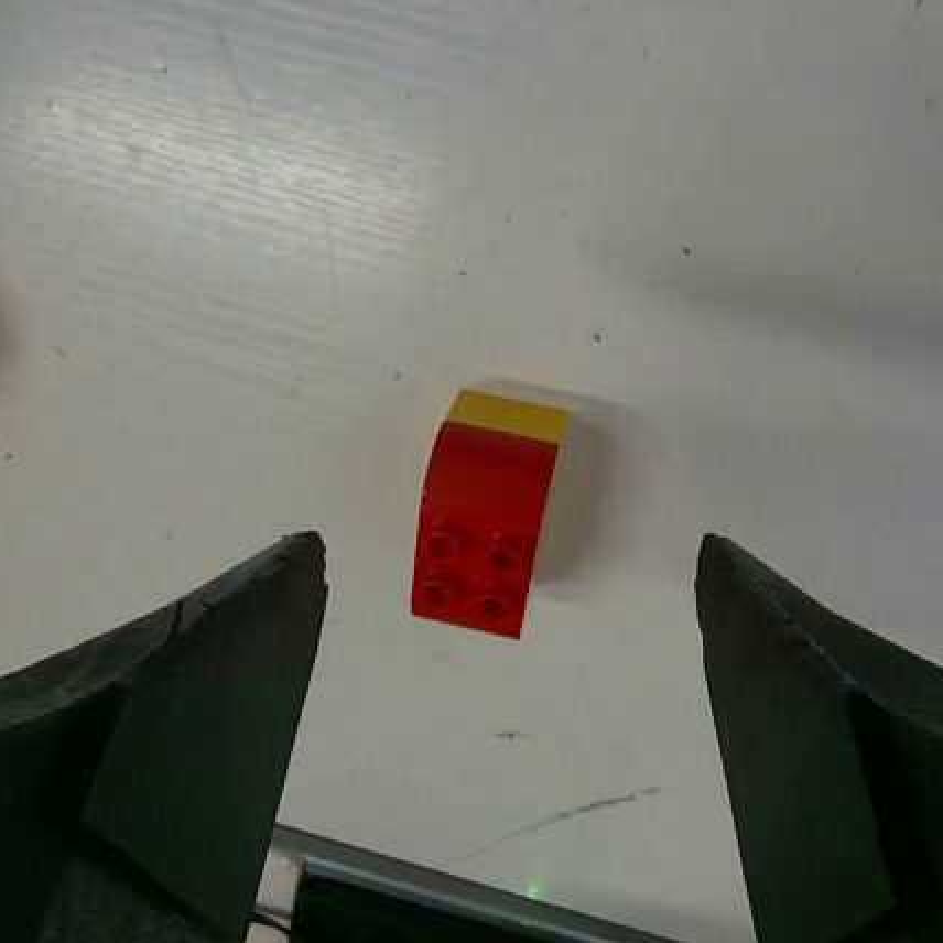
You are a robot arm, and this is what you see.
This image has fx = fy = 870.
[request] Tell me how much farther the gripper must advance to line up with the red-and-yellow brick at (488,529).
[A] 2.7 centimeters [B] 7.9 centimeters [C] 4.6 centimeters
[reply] C
